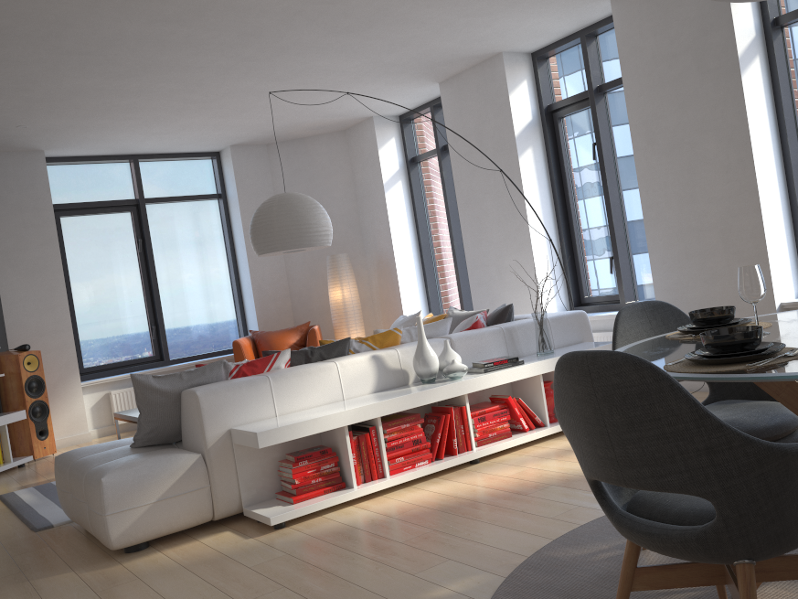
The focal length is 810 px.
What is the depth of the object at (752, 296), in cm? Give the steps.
Opposite edges: (756, 264), (756, 325)
Physical size ≈ 19.3 cm
Size in the image = 325 − 264 = 61 px
Distance from the camera = focal length × physical size ÷ size in the image = 810 × 19.3 ÷ 61 = 256.3 cm
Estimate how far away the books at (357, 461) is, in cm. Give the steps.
Opposite edges: (353, 432), (362, 483)
Physical size ≈ 28.4 cm
Size in the image = √((362 − 353)² + (483 − 432)²) = 52 px
Distance from the camera = focal length × physical size ÷ size in the image = 810 × 28.4 ÷ 52 = 442.4 cm
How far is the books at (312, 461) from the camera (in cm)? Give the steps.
Opposite edges: (279, 466), (336, 455)
Physical size ≈ 30.8 cm
Size in the image = √((336 − 279)² + (466 − 455)²) = 58 px
Distance from the camera = focal length × physical size ÷ size in the image = 810 × 30.8 ÷ 58 = 430.1 cm
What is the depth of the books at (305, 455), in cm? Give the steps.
Opposite edges: (282, 462), (332, 450)
Physical size ≈ 27.5 cm
Size in the image = √((332 − 282)² + (462 − 450)²) = 51 px
Distance from the camera = focal length × physical size ÷ size in the image = 810 × 27.5 ÷ 51 = 436.8 cm
